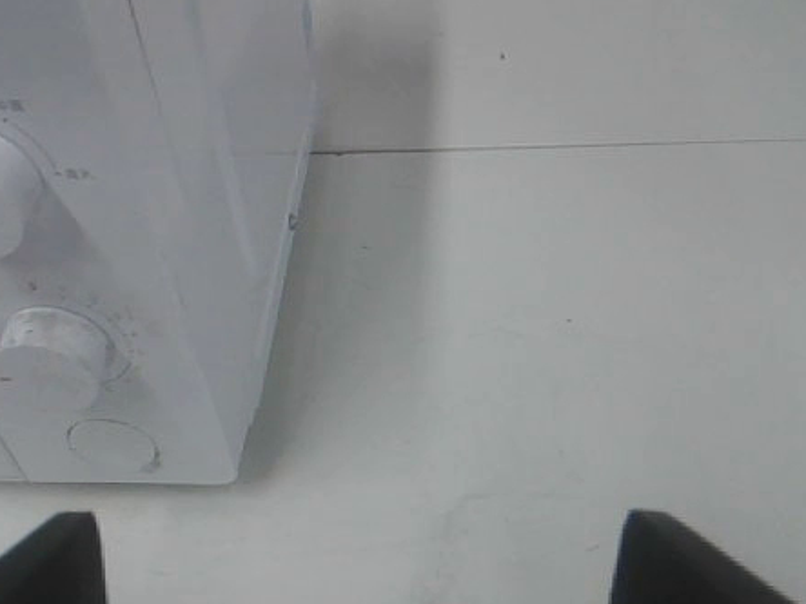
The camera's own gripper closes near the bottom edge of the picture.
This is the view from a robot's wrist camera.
the dial at column 55, row 358 range from camera: 0.30 metres
lateral move to align with the dial at column 55, row 358: left by 0.10 metres
